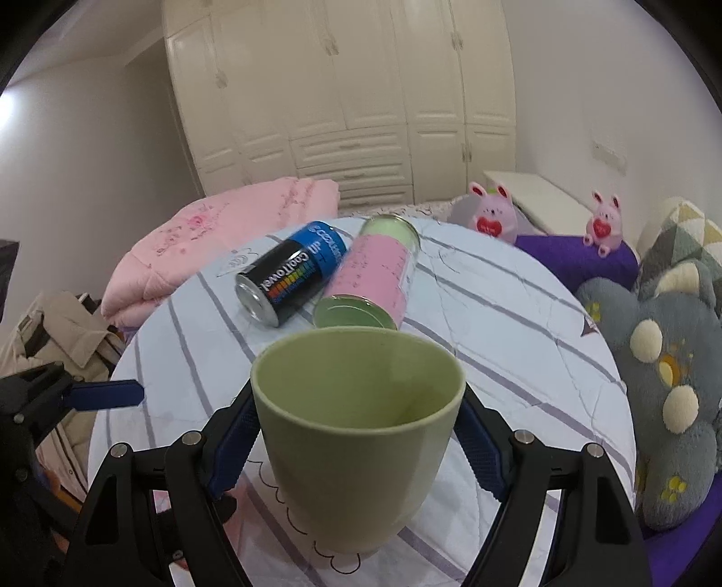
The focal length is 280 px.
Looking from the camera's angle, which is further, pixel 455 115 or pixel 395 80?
pixel 455 115

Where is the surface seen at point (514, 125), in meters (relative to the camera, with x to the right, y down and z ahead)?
(1.075, -1.251, 1.352)

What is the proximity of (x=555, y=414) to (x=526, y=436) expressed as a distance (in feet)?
0.400

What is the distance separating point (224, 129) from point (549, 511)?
7.278ft

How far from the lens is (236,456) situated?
0.256 feet

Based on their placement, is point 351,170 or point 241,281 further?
point 351,170

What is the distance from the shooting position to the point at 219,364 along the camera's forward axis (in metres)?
0.237

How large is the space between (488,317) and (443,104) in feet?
5.834

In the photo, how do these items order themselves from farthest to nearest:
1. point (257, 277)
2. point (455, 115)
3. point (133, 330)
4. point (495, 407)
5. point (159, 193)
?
point (159, 193), point (455, 115), point (133, 330), point (257, 277), point (495, 407)

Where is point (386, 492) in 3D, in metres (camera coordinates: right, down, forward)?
(0.010, 0.059, 0.075)

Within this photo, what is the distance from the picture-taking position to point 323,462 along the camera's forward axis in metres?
0.070

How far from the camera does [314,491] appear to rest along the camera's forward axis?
77 mm

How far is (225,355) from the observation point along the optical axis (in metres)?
0.244

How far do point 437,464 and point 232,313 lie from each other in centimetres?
26.8

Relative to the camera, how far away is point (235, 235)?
2.882 ft

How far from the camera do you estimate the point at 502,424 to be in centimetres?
7.9

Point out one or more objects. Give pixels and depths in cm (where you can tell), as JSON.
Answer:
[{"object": "striped round table", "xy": [518, 325], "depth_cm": 21.6}, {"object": "light green cup", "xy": [356, 433]}]

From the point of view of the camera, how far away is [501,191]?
481mm
